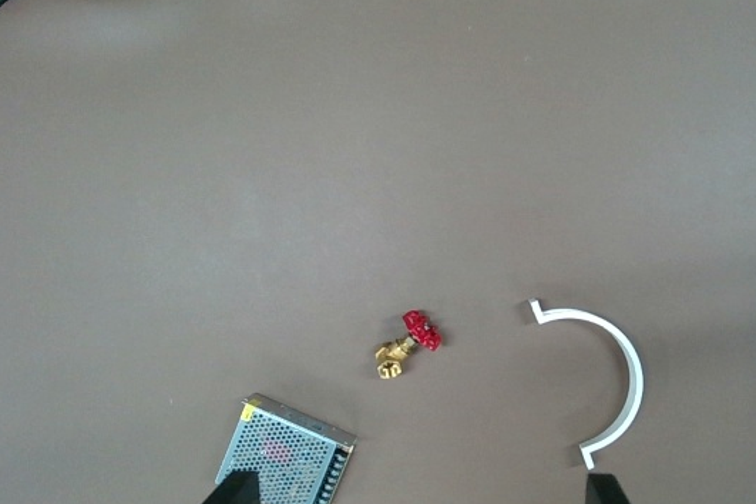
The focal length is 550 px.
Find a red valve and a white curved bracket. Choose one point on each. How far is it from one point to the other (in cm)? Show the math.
Red valve: pixel (422, 332), depth ≈ 58.8 cm
White curved bracket: pixel (558, 313), depth ≈ 59.7 cm
Gap across the image ≈ 14.8 cm
Depth gap = 59.7 − 58.8 = 0.9 cm
Total distance = √(gap across the image² + depth gap²) = √(14.8² + 0.9²) = 14.8 cm
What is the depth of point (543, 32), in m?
0.599
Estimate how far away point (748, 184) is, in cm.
60.6
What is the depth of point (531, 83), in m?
0.603
